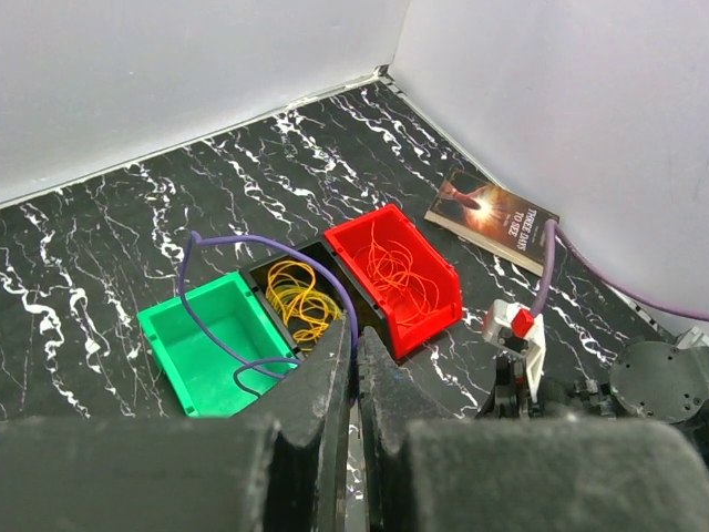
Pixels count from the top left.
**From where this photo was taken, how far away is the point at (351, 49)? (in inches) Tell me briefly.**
From the viewpoint of this photo, the point at (351, 49) is 35.7 inches away.

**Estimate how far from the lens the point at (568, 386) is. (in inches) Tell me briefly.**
Looking through the camera, the point at (568, 386) is about 16.2 inches away.

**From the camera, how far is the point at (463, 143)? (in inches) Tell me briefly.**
The point at (463, 143) appears at a camera distance of 37.1 inches.

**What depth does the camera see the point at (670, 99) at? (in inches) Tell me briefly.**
Looking through the camera, the point at (670, 99) is about 24.7 inches away.

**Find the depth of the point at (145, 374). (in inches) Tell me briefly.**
Relative to the camera, the point at (145, 374) sits at a depth of 21.9 inches.

